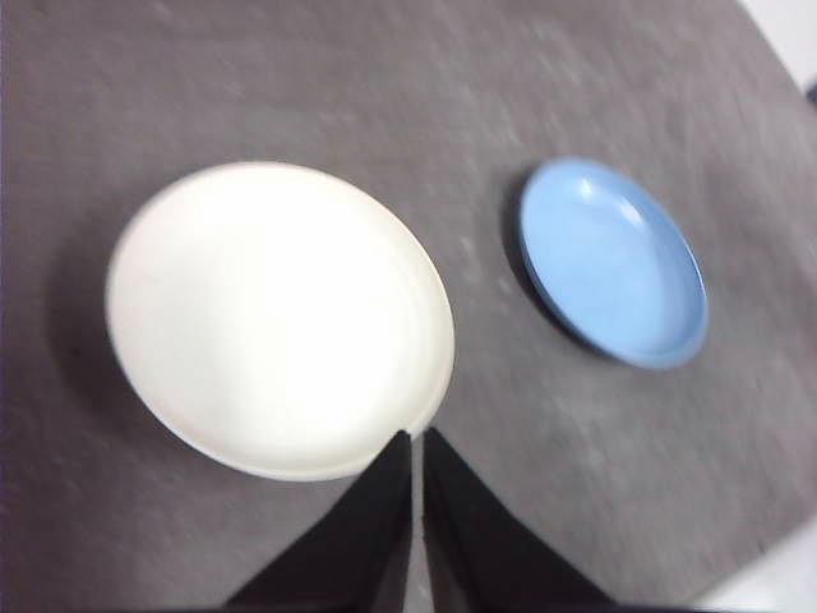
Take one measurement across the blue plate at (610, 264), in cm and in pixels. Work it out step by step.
Actual size ≈ 20.4 cm
Edge pixels: (529, 181), (697, 350)
Size in pixels = √((697 - 529)² + (350 - 181)²) = 238 px
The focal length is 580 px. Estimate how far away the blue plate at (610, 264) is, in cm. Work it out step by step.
Distance = focal length × actual size / size in pixels = 580 × 20.4 / 238 = 49.7 cm
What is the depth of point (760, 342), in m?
0.585
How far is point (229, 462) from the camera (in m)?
0.286
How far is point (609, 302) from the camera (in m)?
0.501
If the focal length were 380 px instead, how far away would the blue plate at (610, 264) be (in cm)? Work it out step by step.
Distance = focal length × actual size / size in pixels = 380 × 20.4 / 238 = 32.6 cm
